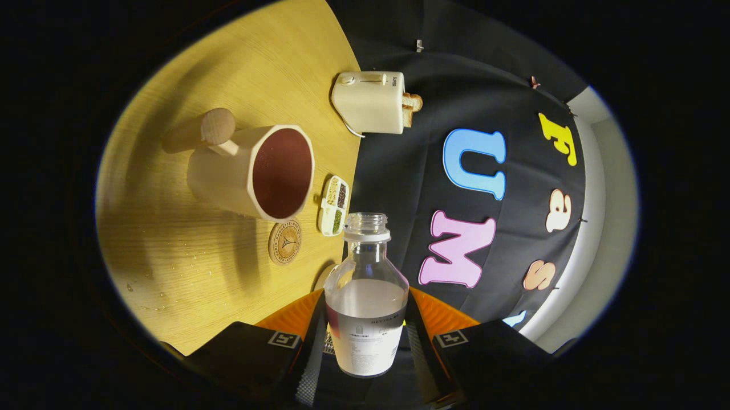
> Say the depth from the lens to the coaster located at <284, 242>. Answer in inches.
10.2in
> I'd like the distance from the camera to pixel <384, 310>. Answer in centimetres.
10.0cm
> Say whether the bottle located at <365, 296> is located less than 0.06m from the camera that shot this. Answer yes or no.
no
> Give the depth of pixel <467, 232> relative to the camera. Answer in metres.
0.678m
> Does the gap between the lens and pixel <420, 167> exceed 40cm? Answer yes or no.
yes
